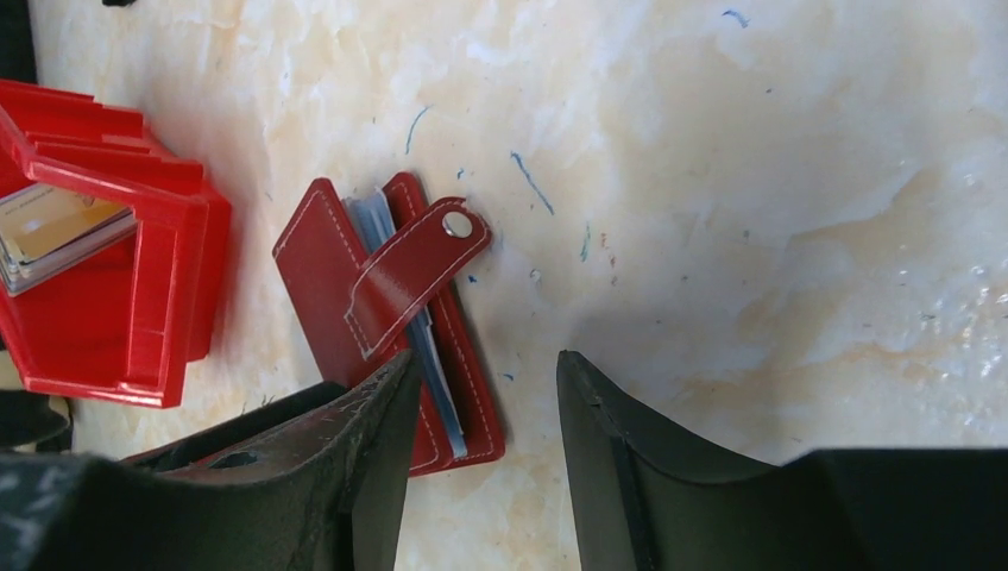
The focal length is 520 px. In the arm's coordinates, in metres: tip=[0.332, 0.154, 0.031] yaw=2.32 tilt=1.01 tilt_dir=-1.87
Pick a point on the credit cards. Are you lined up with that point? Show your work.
Credit cards: pixel (48, 232)
Where the gripper would land if lowered vertically: (526, 351)
Offset right in the picture ~ -0.258 m
Offset up in the picture ~ 0.044 m
Picture right, in the arm's axes = (cos(yaw), sin(yaw)) = (cos(2.32), sin(2.32)) = (-0.681, 0.732)
Picture up, in the arm's axes = (-sin(yaw), cos(yaw)) = (-0.732, -0.681)
Move = offset right * picture right + offset up * picture up = -0.258 * (-0.681, 0.732) + 0.044 * (-0.732, -0.681) = (0.143, -0.219) m
Target = tip + move = (0.332, 0.154) + (0.143, -0.219) = (0.475, -0.065) m
Length of the move = sqrt(0.143**2 + (-0.219)**2) = 0.262 m
Lined up (within 0.02 m)? 0.262 >= 0.02, so no
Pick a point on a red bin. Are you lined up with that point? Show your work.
Red bin: pixel (156, 299)
Where the gripper would land if lowered vertically: (526, 351)
Offset right in the picture ~ -0.193 m
Offset up in the picture ~ 0.010 m
Picture right, in the arm's axes = (cos(yaw), sin(yaw)) = (cos(2.32), sin(2.32)) = (-0.681, 0.732)
Picture up, in the arm's axes = (-sin(yaw), cos(yaw)) = (-0.732, -0.681)
Move = offset right * picture right + offset up * picture up = -0.193 * (-0.681, 0.732) + 0.010 * (-0.732, -0.681) = (0.124, -0.148) m
Target = tip + move = (0.332, 0.154) + (0.124, -0.148) = (0.456, 0.006) m
Length of the move = sqrt(0.124**2 + (-0.148)**2) = 0.193 m
Lined up (within 0.02 m)? 0.193 >= 0.02, so no
